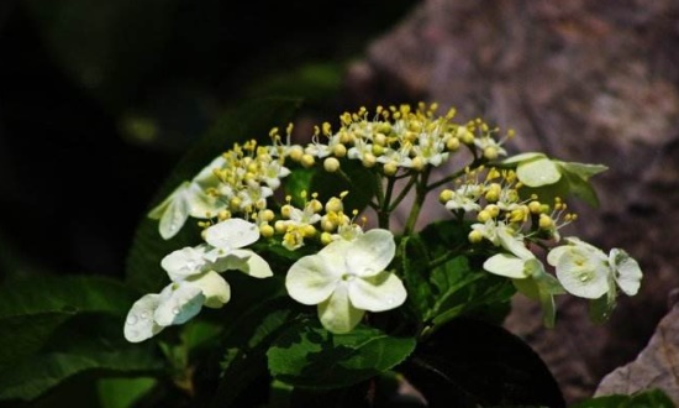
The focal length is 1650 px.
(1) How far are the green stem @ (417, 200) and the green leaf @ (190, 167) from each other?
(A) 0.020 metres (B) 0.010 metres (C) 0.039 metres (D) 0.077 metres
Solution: D
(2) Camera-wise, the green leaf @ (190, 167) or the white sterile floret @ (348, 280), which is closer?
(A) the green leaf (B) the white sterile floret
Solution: B
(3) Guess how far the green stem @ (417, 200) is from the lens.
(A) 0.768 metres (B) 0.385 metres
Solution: B
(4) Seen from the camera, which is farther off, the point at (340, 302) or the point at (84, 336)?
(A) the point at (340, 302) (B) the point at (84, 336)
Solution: B
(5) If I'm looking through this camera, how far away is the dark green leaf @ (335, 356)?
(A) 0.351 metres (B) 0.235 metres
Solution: A
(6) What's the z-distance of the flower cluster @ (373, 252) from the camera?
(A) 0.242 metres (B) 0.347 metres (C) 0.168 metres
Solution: B
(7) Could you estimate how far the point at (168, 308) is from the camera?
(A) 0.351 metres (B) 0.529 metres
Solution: A
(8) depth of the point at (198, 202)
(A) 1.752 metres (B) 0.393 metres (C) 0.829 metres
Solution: B
